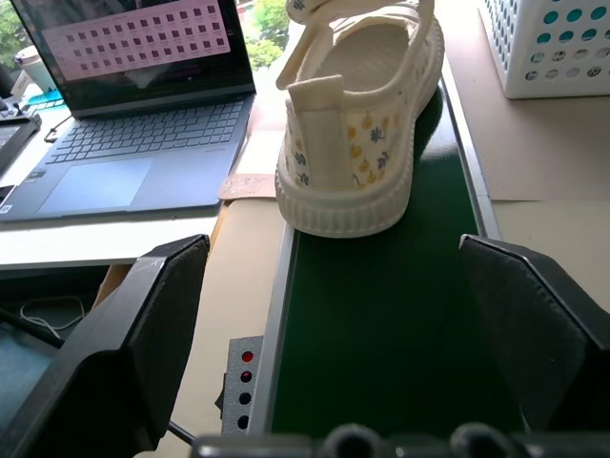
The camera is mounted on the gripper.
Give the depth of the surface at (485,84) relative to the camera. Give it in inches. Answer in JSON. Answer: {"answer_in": 13.4}
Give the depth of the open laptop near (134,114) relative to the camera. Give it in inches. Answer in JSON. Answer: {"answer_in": 22.8}
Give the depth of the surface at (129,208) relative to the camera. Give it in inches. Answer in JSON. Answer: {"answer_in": 16.7}
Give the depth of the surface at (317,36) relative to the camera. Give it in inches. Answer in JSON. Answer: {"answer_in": 7.0}
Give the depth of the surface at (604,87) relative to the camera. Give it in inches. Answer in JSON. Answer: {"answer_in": 11.6}
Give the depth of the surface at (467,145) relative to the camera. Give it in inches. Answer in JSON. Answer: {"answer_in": 7.8}
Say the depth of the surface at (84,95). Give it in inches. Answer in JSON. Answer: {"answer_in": 23.2}
